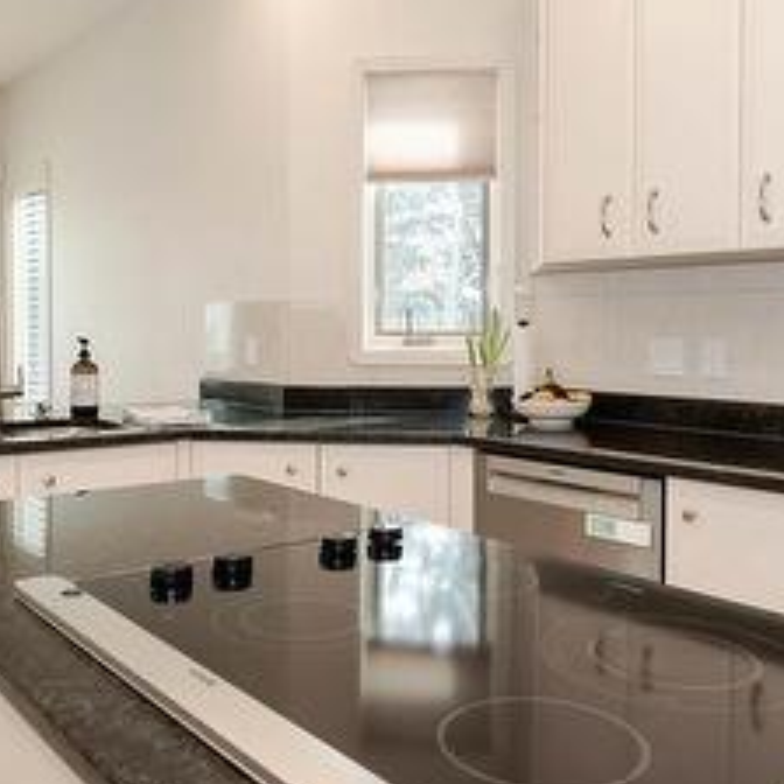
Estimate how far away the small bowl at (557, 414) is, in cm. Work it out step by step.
Opposite edges: (514, 413), (589, 409)
Actual size ≈ 23.7 cm
Apparent size = sqrt((589 - 514)^2 + (413 - 409)^2) = 75 px
Focal length ≈ 920 px
Depth = focal length * actual size / apparent size = 920 * 23.7 / 75 = 290.7 cm
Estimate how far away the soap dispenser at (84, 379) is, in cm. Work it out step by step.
Opposite edges: (85, 336), (84, 422)
Actual size ≈ 28.3 cm
Apparent size = sqrt((85 - 84)^2 + (422 - 336)^2) = 86 px
Depth = focal length * actual size / apparent size = 920 * 28.3 / 86 = 302.7 cm
